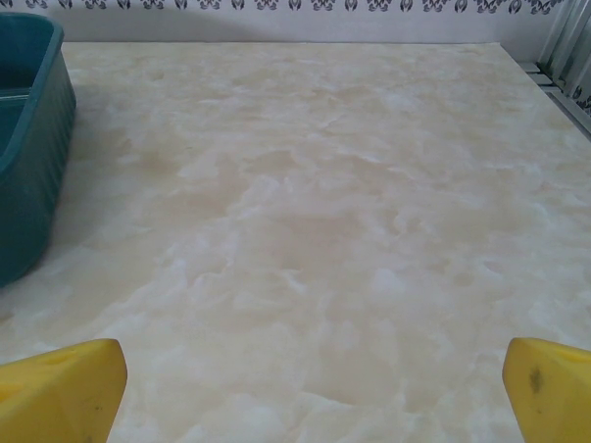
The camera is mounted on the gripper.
sideways alignment to the teal bin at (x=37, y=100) (centimetres) = left 14.9
up/down move to align with the teal bin (tool frame) (centimetres) = up 3.7
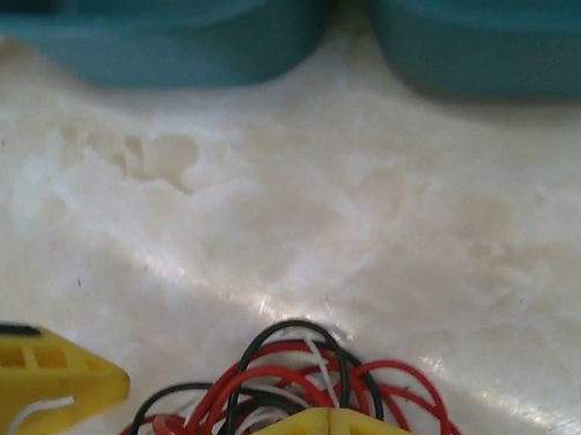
sideways alignment to the teal tray at (x=129, y=33) (centimetres) = left 6.7
up/down move to align with the teal tray at (x=129, y=33) (tool frame) (centimetres) = up 7.6
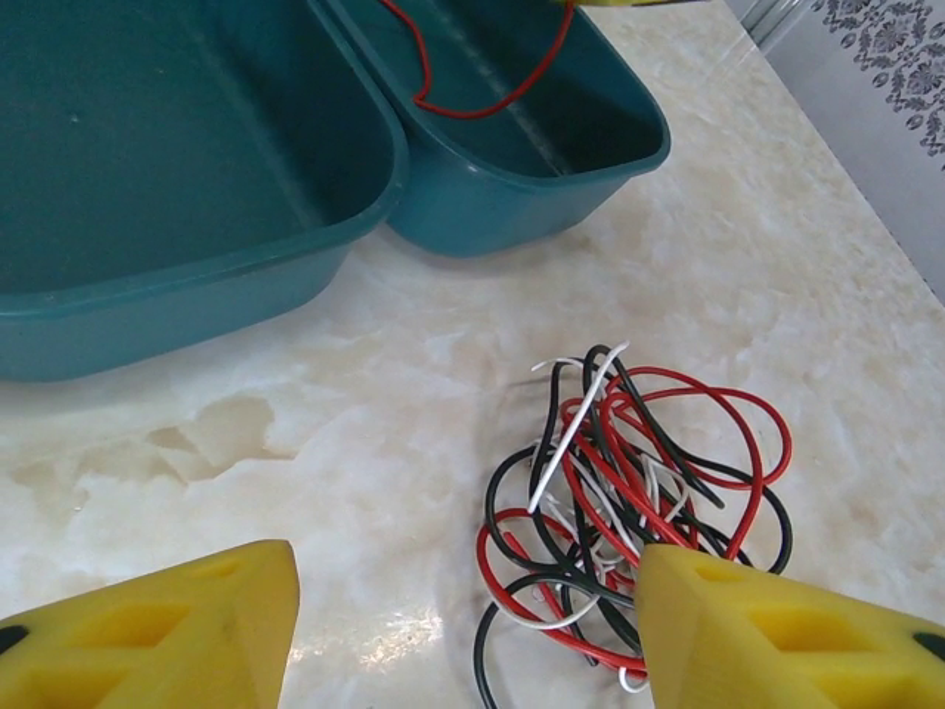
sideways alignment to the teal bin at (x=504, y=180) (centimetres) = right 1.3
up/down move to align with the teal bin at (x=504, y=180) (tool frame) (centimetres) = up 3.8
